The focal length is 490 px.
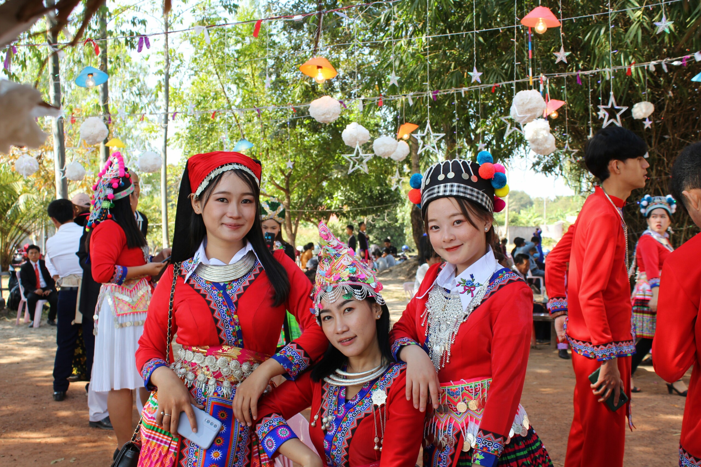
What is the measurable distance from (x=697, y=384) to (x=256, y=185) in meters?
1.64

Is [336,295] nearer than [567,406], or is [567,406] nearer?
[336,295]

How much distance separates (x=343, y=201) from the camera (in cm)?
2181

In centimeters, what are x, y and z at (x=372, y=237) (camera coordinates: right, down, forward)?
(136, 27, 3050)

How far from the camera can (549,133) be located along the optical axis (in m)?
5.35

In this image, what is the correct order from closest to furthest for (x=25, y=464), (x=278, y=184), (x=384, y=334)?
(x=384, y=334) → (x=25, y=464) → (x=278, y=184)

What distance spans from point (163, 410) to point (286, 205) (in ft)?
55.5

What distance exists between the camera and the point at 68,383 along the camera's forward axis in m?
4.67

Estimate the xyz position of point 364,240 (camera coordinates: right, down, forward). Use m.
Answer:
(0.39, 0.19, 14.13)

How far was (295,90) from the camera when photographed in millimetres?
14398

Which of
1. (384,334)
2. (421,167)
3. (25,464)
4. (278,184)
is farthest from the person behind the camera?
(278,184)

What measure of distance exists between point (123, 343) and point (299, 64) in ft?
40.0

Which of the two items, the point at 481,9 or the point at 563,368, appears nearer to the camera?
the point at 563,368

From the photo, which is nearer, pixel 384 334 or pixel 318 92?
pixel 384 334

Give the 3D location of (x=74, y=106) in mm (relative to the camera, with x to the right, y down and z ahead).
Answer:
(-8909, -4113, 15938)

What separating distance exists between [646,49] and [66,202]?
731cm

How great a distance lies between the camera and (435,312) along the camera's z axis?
176 cm

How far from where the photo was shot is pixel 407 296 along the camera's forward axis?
1052 cm

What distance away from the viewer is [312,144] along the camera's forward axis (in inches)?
671

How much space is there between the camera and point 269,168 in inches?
696

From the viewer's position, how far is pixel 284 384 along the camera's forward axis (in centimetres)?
177

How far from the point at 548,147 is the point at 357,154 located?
9588mm

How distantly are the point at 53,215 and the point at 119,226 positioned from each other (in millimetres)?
2209
